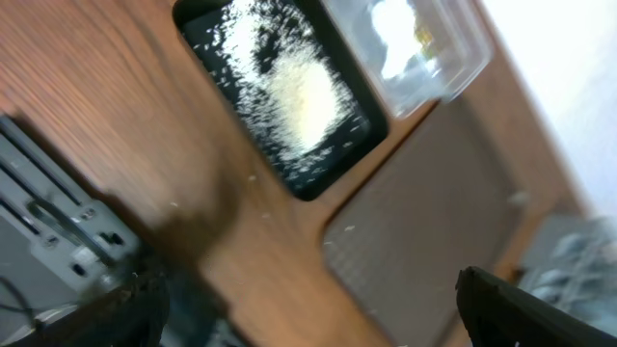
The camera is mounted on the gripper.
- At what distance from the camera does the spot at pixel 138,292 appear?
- 8.1 centimeters
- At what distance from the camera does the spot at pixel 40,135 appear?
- 30.2 centimeters
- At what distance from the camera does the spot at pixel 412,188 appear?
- 50.9 centimeters
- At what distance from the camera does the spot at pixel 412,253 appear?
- 50.1 centimeters
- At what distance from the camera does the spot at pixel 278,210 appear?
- 40.6 centimeters
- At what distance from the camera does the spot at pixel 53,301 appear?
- 27.6 centimeters
